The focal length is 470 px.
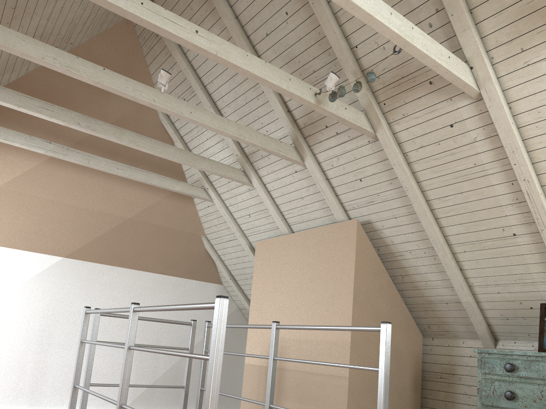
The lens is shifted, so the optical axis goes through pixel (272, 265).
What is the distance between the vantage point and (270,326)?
2605mm

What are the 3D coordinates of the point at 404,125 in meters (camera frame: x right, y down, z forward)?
(0.69, -0.74, 2.47)

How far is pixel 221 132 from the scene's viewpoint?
8.89ft

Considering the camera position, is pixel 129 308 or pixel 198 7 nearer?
pixel 129 308

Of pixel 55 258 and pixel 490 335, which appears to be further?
pixel 55 258

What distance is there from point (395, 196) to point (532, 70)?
99 centimetres

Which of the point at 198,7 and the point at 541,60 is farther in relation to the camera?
the point at 198,7

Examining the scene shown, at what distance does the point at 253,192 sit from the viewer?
3642mm

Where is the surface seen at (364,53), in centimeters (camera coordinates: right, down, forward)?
(46, -107, 237)

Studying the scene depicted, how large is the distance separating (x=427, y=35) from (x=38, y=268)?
3397mm

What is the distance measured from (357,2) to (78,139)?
2644mm

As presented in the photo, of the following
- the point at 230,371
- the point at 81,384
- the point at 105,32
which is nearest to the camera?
the point at 105,32

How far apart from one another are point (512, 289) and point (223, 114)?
86.2 inches

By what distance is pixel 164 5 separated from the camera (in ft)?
9.98

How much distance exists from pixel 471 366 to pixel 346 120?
1809mm

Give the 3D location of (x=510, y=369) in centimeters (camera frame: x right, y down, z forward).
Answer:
(115, 51, 228)

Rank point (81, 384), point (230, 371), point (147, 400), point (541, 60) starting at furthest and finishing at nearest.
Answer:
1. point (230, 371)
2. point (147, 400)
3. point (81, 384)
4. point (541, 60)

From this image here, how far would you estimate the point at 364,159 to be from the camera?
277 cm

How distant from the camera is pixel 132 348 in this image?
80.3 inches

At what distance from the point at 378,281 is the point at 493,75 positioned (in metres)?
1.42

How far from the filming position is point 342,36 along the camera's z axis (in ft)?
7.77

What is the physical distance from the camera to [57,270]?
398 cm

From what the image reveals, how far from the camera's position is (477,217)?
2.52 metres
